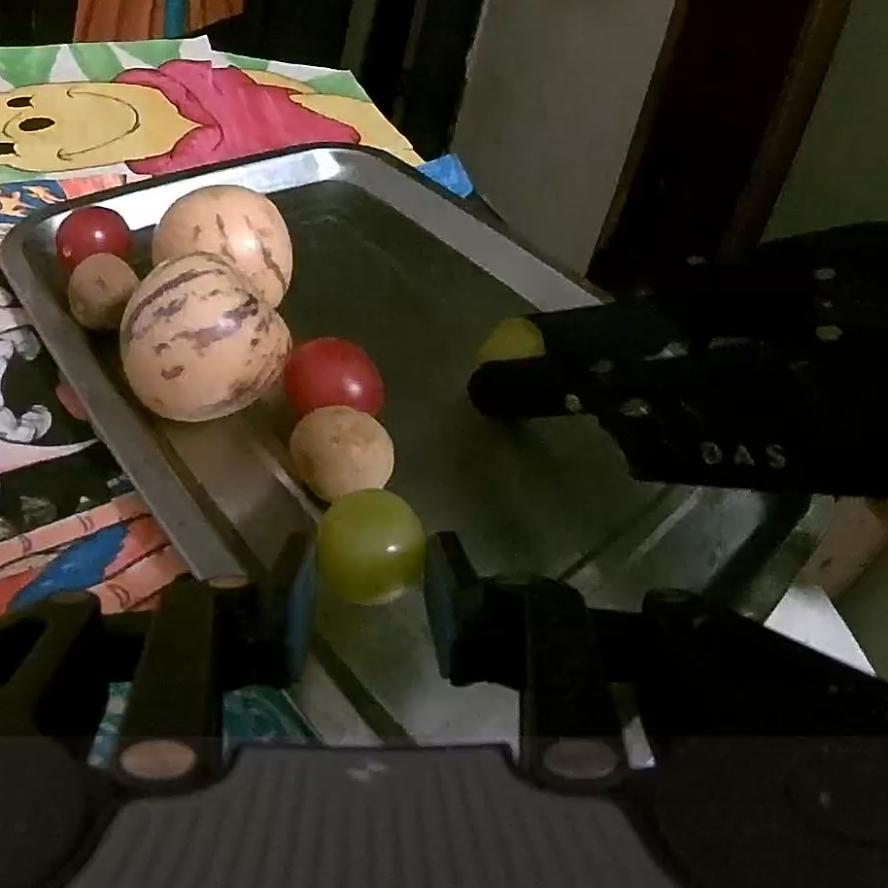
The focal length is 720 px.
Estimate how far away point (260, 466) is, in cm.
21.6
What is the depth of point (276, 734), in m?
0.149
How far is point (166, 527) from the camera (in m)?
0.177
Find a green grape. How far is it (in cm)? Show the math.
Position in the image: (370, 544)
Edges: (370, 489), (370, 605)
Apparent size = 605 - 489 = 116 px
Physical size ≈ 2.6 cm
Distance from the camera = focal length · physical size / apparent size = 720 · 2.6 / 116 = 16.1 cm
